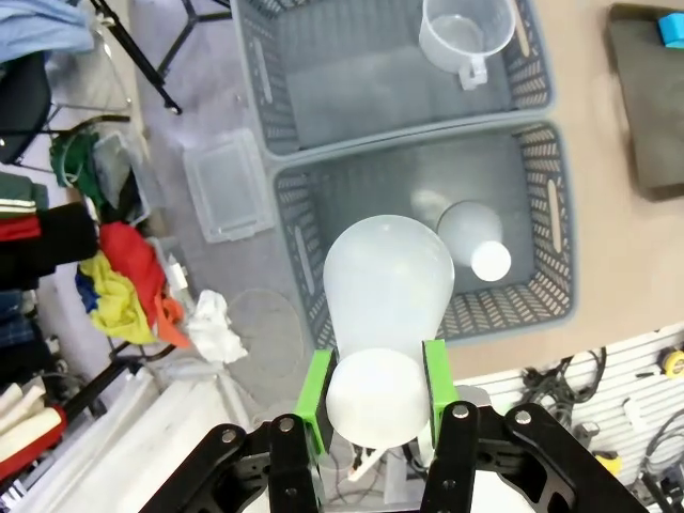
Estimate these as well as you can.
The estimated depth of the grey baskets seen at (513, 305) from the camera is 44 cm.
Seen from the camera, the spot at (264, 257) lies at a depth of 148 cm.
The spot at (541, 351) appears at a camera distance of 53 cm.
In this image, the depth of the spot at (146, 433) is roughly 129 cm.
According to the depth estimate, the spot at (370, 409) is 12 cm from the camera.
